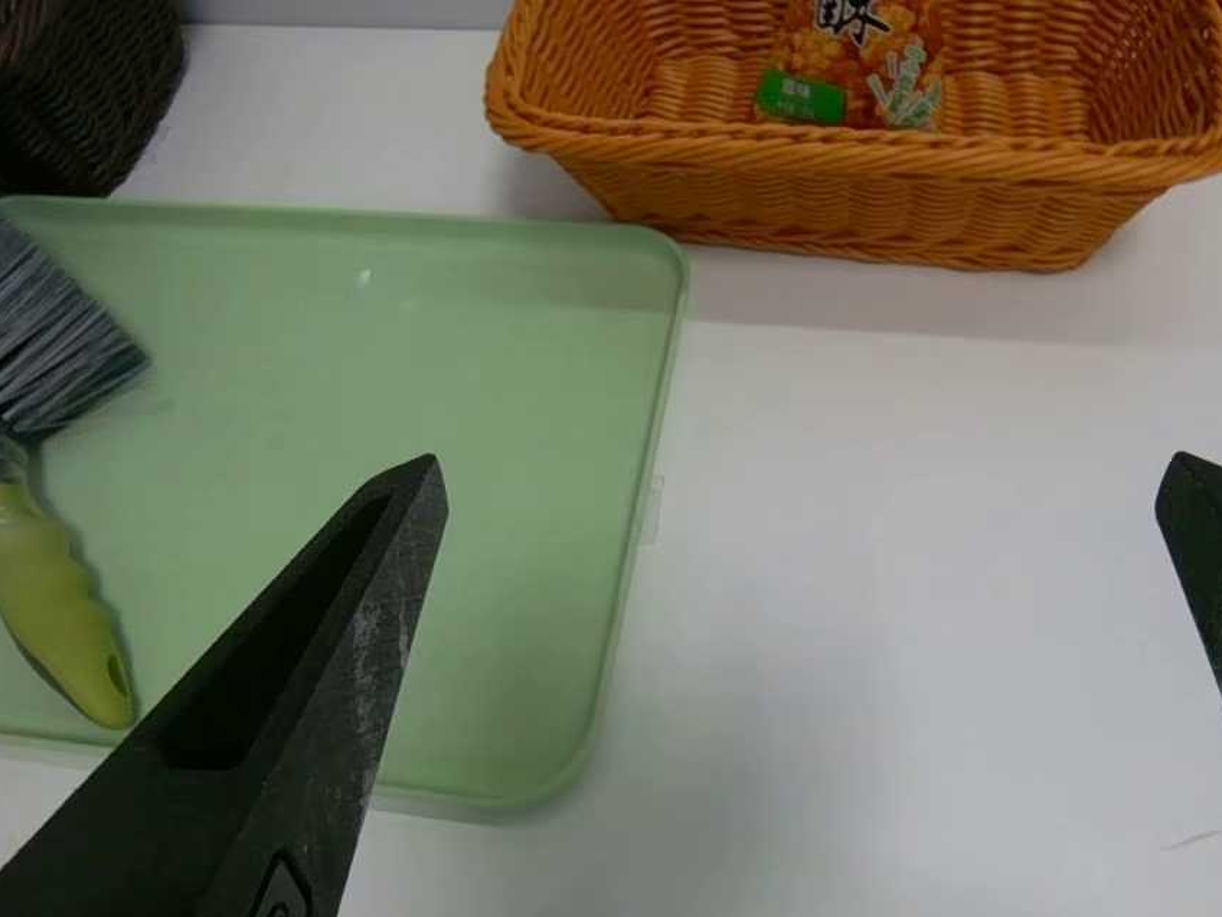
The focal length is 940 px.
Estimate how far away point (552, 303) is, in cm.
42.9
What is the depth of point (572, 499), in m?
0.377
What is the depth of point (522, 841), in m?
0.314
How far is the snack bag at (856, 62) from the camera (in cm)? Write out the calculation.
Actual size ≈ 7.6 cm
Endpoints: (769, 60), (941, 65)
Size in pixels = √((941 − 769)² + (65 − 60)²) = 172 px
Distance = focal length × actual size ÷ size in pixels = 940 × 7.6 ÷ 172 = 41.5 cm
